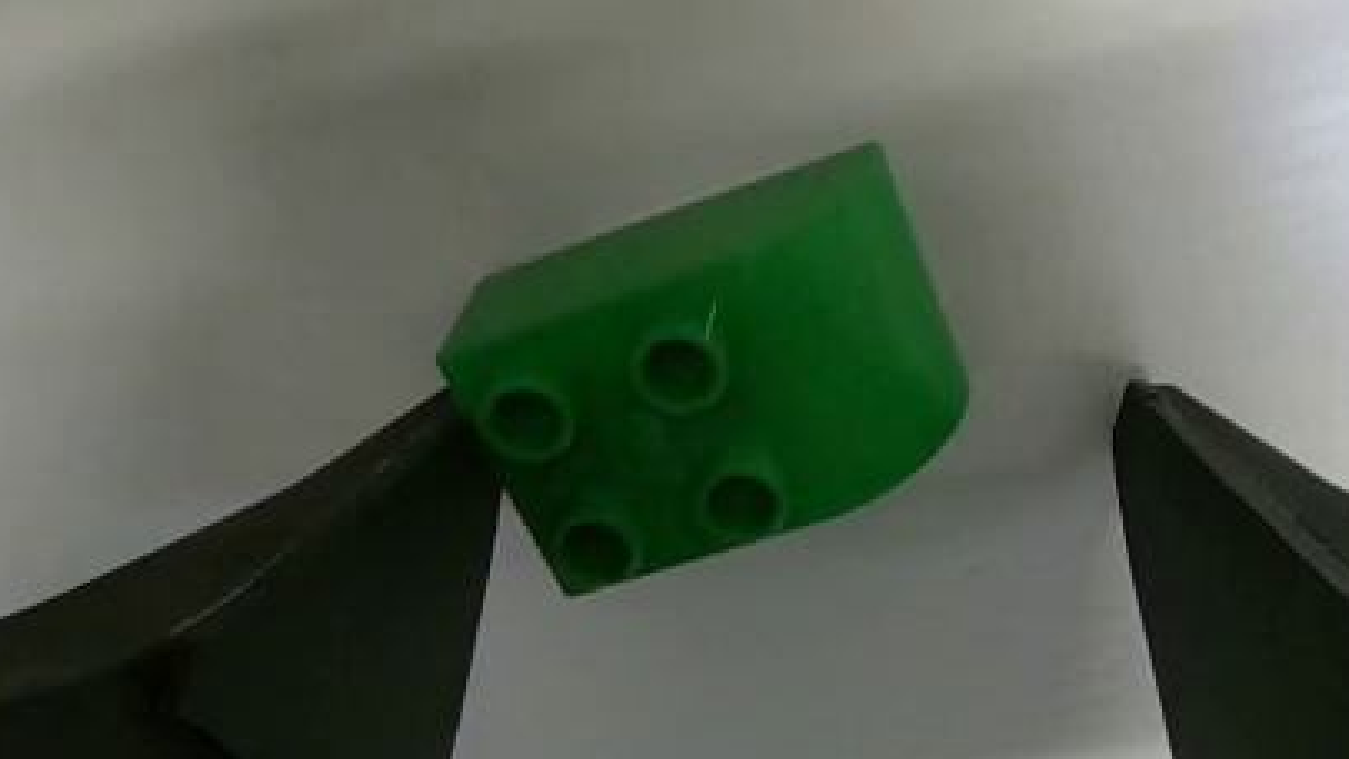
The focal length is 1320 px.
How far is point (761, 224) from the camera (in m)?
0.12
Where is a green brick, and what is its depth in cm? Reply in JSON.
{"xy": [687, 387], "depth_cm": 12.0}
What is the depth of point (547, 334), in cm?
12.1
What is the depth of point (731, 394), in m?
0.12
